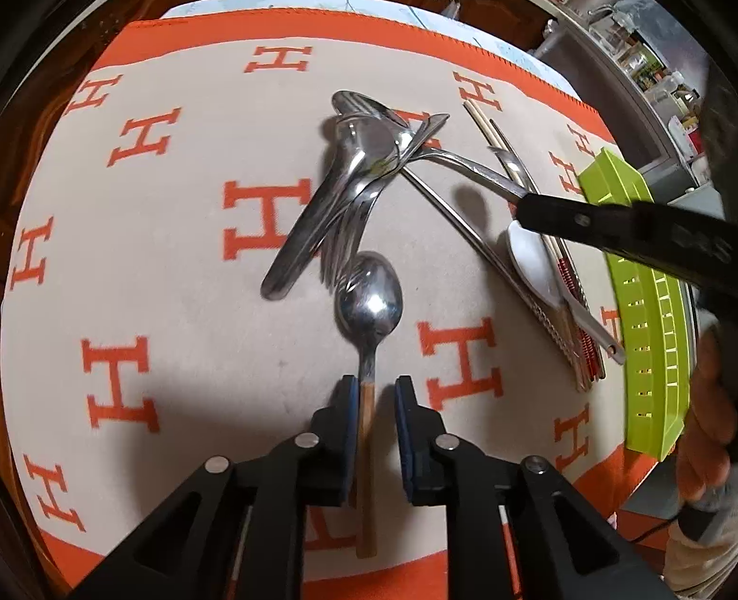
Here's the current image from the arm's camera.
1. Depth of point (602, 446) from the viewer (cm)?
16.4 centimetres
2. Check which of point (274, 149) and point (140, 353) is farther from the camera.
point (274, 149)
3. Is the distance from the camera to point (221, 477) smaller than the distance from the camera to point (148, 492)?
yes
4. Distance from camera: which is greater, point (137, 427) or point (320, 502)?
point (137, 427)
